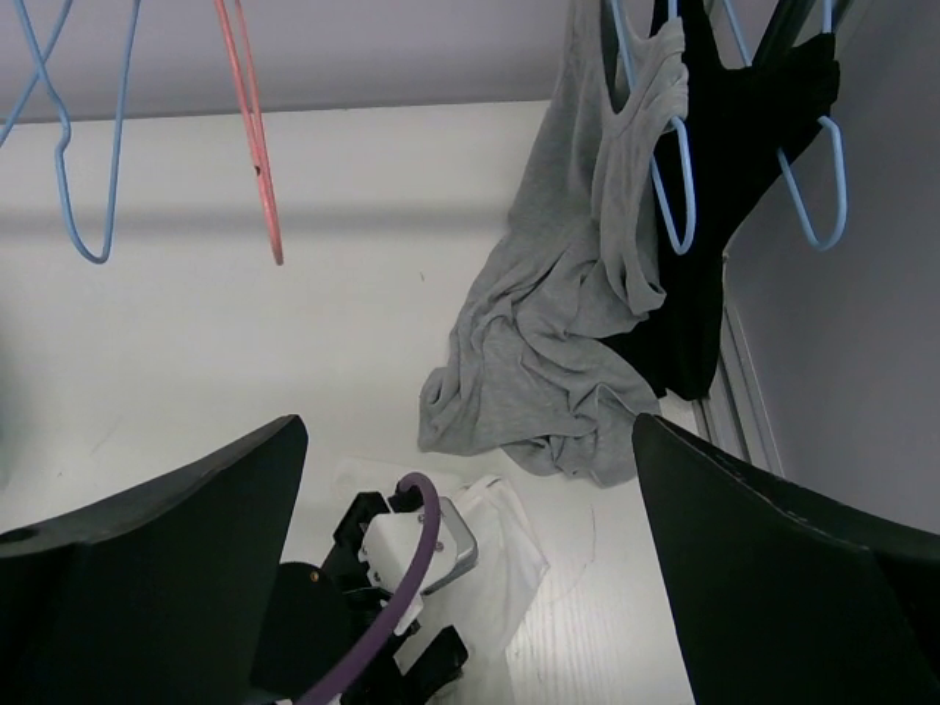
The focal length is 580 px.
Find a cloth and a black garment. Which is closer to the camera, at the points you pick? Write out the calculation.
Cloth: pixel (530, 388), depth: about 54.6 cm
Black garment: pixel (752, 110), depth: about 30.1 cm
Comparison: 30.1 < 54.6
Closer to the camera: black garment
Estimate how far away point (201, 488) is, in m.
0.095
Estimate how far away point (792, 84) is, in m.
0.271
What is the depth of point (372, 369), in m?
0.585
